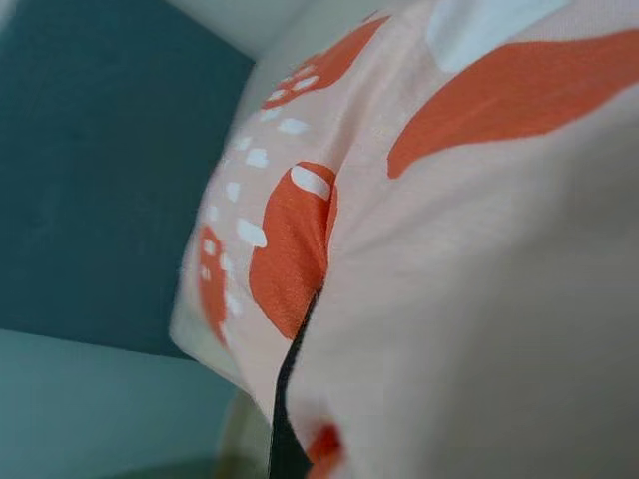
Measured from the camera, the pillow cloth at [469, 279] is six centimetres away.
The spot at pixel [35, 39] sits eighty-two centimetres from the camera.
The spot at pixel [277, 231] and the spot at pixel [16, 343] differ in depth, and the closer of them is the spot at pixel [277, 231].
